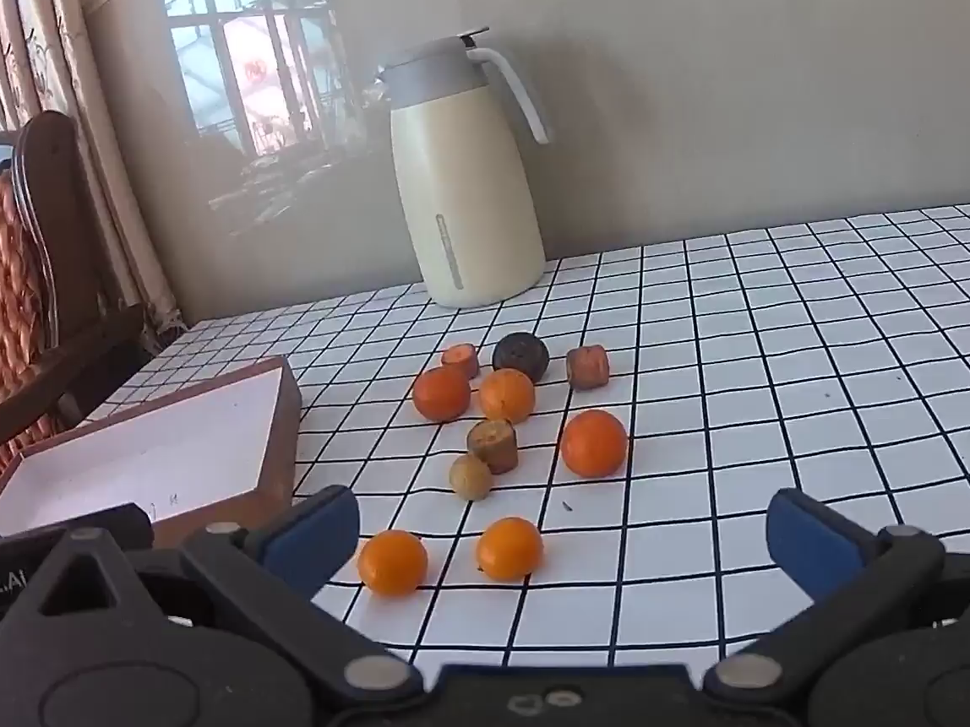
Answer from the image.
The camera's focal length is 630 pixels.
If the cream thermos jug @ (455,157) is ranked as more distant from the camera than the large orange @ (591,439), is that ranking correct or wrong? correct
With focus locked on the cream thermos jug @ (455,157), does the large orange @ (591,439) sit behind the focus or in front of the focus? in front of the focus
